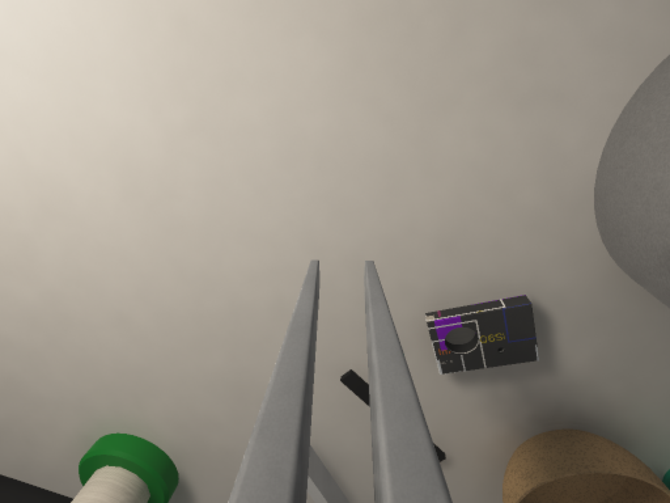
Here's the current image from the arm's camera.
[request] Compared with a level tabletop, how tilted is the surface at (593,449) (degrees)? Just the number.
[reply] 79
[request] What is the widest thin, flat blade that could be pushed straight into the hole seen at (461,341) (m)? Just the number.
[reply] 0.022
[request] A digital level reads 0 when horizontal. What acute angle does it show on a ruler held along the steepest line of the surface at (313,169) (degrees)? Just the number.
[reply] 0
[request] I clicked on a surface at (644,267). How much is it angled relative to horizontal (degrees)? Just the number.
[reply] 88
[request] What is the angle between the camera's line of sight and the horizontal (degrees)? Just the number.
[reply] 66
